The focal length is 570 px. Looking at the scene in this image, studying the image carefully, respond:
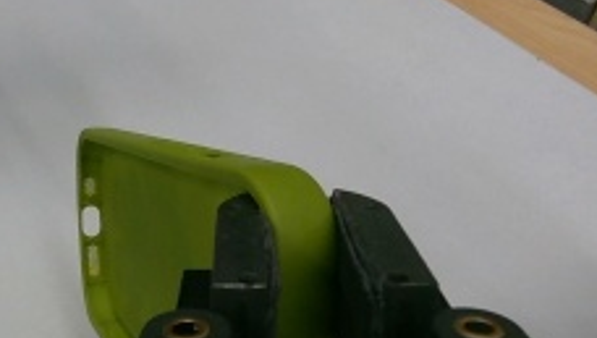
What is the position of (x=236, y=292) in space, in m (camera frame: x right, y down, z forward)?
(-0.008, 0.016, 0.073)

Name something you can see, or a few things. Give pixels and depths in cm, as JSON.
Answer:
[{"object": "phone case", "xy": [155, 216], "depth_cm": 17.8}]

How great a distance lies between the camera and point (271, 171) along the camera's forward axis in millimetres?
97

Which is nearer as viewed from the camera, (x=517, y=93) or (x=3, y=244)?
(x=3, y=244)

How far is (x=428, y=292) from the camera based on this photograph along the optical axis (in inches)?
2.92

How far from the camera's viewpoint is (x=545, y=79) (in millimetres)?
426

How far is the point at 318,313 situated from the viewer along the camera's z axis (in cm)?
9.1

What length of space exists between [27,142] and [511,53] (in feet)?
1.156

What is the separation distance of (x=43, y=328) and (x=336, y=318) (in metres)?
0.237

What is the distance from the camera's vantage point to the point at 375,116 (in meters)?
0.394

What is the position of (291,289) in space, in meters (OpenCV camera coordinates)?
(-0.001, 0.019, 0.089)

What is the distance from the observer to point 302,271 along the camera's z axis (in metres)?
0.090

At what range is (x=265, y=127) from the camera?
0.382m

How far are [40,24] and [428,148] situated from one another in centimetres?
31.1

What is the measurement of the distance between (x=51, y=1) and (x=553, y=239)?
1.355 ft

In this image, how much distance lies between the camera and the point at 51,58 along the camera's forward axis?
41.5 centimetres

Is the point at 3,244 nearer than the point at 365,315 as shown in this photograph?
No
